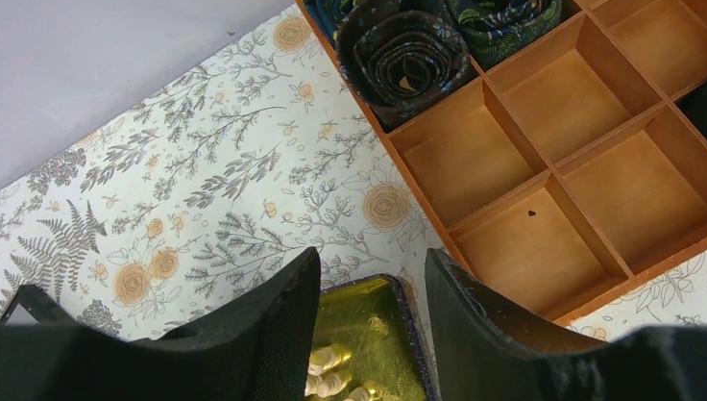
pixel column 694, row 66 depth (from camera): 0.295 m
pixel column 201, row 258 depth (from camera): 0.394 m
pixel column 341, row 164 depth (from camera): 0.371 m
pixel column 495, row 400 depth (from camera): 0.060 m
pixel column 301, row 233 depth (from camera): 0.369 m
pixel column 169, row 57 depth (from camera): 0.429 m
